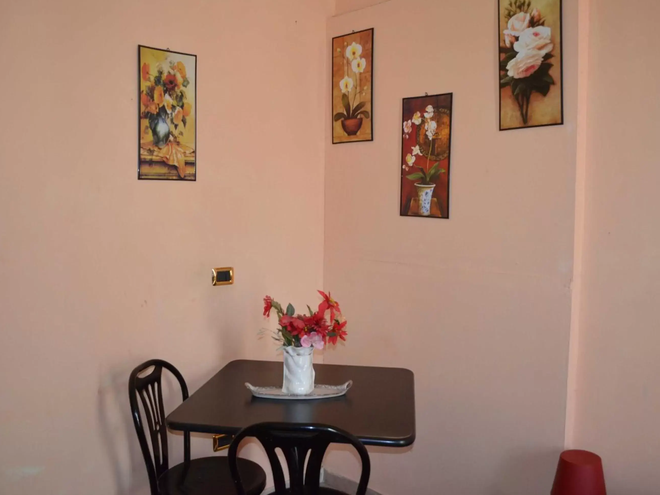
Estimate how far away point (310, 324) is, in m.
2.06
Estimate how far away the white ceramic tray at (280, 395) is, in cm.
208.0
